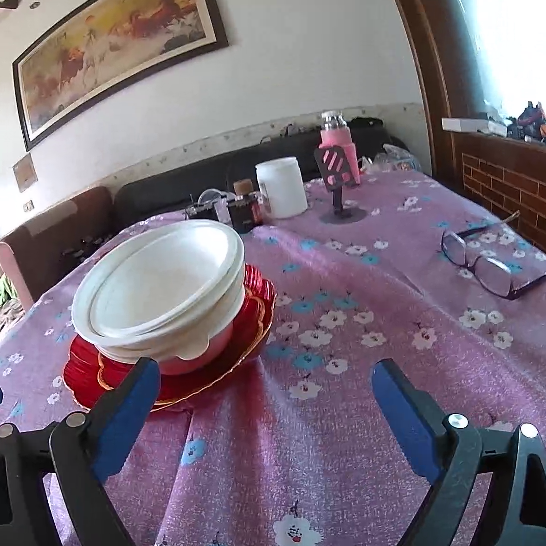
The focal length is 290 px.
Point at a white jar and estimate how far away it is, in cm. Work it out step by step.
Pixel: (282, 187)
Edge pixels: (260, 193), (303, 184)
Size in pixels = sqrt((303 - 260)^2 + (193 - 184)^2) = 44 px
True size ≈ 8.4 cm
Distance = focal length * true size / size in pixels = 290 * 8.4 / 44 = 55.4 cm
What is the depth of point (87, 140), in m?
1.674
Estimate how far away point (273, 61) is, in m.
1.401
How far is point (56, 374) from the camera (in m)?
0.265
